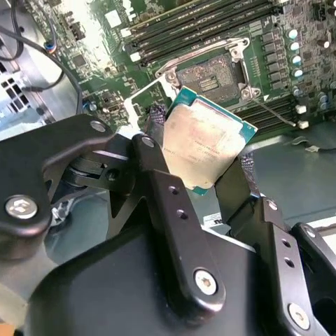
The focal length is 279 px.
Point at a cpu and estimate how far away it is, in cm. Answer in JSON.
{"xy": [205, 140], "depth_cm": 14.2}
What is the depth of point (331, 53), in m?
0.28
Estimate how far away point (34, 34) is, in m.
0.29
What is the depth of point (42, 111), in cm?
34.1
